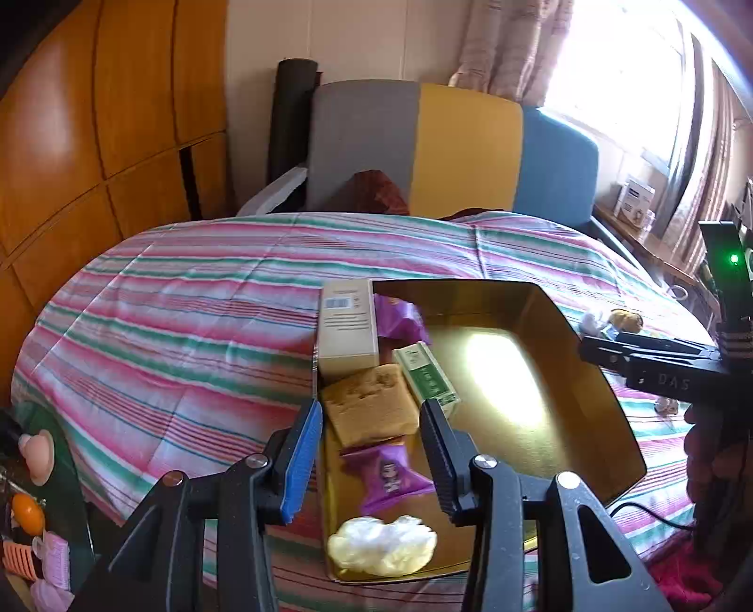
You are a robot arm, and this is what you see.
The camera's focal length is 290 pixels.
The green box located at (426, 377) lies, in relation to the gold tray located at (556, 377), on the left side of it in the image.
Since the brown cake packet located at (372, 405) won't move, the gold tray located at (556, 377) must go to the left in the image to meet it.
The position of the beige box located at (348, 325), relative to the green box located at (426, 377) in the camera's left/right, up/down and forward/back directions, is 6.6 cm to the left, 4.4 cm up and 1.4 cm forward.
